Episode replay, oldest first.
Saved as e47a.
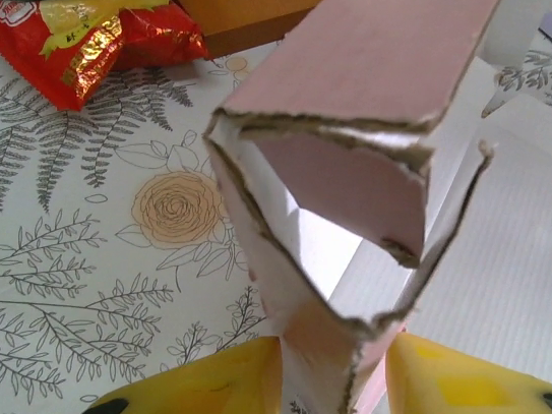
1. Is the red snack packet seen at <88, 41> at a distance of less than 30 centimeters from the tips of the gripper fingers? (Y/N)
Y
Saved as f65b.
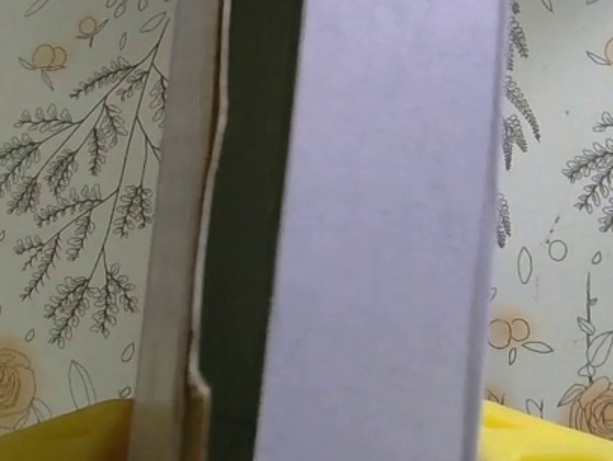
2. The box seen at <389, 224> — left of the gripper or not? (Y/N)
N
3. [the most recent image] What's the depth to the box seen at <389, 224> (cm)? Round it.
7 centimeters
